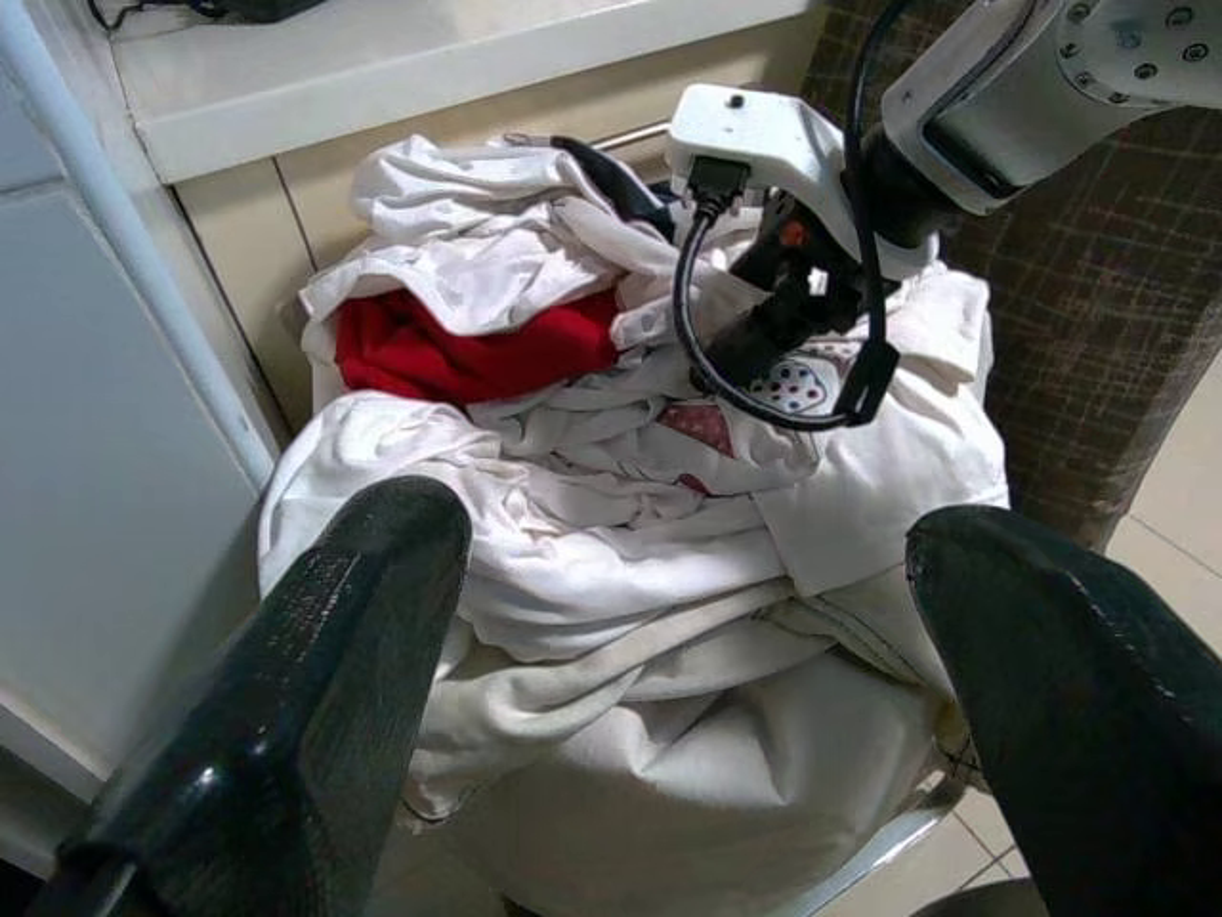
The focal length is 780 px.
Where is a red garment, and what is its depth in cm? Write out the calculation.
Location: (392, 348)
Opposite edges: (337, 347), (613, 347)
Apparent span = 613 − 337 = 276 px
Real span ≈ 14.4 cm
Depth = focal length × real span ÷ apparent span = 780 × 14.4 ÷ 276 = 40.7 cm
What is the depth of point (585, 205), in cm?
43.9
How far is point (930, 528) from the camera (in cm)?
9.9
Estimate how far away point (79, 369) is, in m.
0.26
